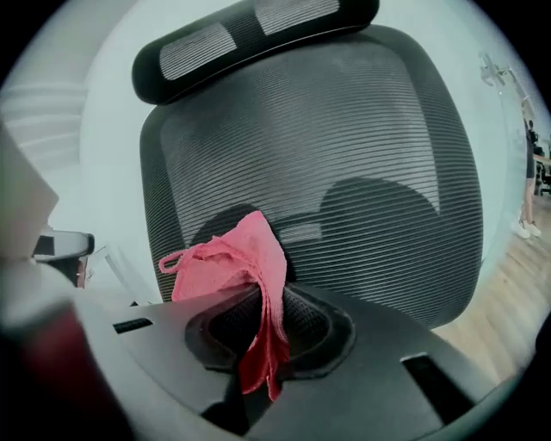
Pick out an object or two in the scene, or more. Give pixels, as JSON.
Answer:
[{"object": "pink cloth", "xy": [230, 263]}]

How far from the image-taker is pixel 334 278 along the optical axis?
0.102 m

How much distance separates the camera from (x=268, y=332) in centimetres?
8.9

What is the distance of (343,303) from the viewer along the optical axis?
0.062m

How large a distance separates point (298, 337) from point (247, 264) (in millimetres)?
68

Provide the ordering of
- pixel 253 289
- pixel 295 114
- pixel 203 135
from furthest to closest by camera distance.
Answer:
pixel 203 135
pixel 295 114
pixel 253 289

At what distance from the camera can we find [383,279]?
0.089 metres

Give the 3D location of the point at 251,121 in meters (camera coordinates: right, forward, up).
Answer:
(-0.026, 0.123, 0.107)

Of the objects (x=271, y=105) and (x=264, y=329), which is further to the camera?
(x=271, y=105)

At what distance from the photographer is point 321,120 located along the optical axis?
103 mm

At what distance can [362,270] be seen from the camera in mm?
95

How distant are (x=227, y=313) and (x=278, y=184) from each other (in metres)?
0.104

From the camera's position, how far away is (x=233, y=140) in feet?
0.431

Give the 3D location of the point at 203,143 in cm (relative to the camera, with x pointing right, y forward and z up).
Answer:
(-9.6, 14.6, 10.0)

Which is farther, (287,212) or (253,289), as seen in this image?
(287,212)

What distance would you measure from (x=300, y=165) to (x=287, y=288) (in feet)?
0.334

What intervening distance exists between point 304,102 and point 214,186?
0.133 meters

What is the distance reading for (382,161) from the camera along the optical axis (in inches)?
3.48
